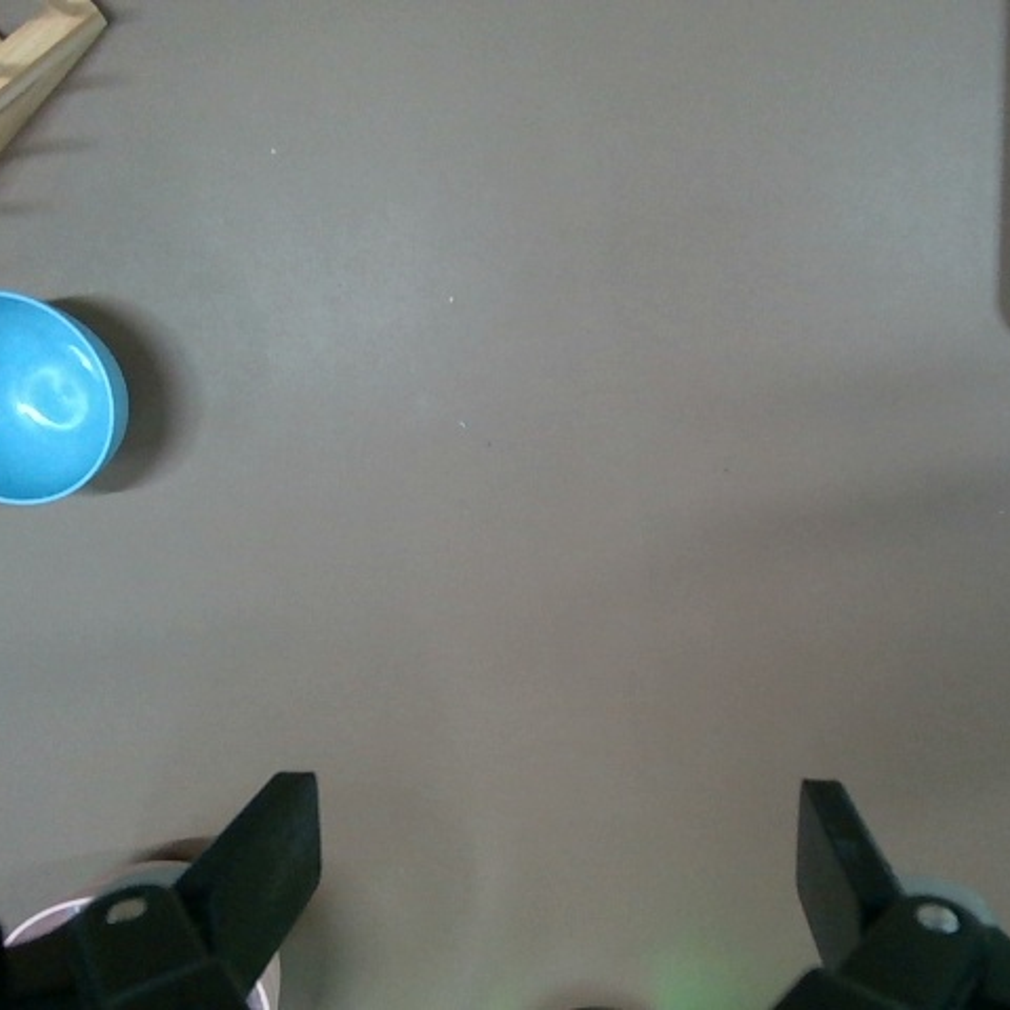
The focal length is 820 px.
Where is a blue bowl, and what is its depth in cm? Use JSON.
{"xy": [28, 388], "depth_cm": 55.1}
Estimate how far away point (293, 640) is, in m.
0.61
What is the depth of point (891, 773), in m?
0.64
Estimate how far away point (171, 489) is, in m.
0.58
